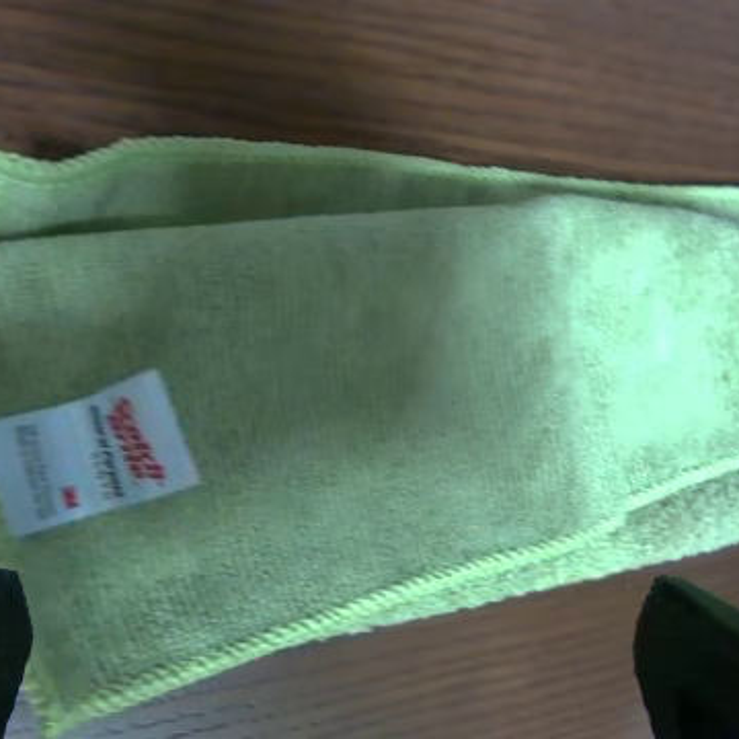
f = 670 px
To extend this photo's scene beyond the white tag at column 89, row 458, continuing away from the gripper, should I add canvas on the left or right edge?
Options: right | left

left

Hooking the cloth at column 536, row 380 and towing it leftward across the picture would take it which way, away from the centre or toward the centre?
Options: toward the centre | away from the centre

toward the centre

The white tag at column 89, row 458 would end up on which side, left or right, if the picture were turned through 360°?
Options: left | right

left

